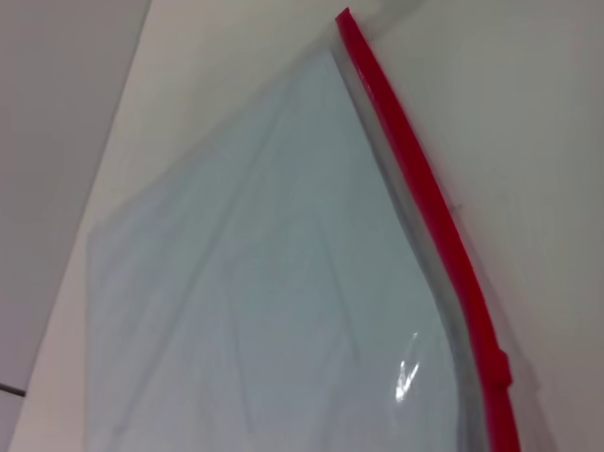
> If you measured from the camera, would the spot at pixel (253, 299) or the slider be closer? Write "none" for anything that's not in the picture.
The slider
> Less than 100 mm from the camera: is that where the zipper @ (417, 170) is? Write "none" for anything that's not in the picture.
No
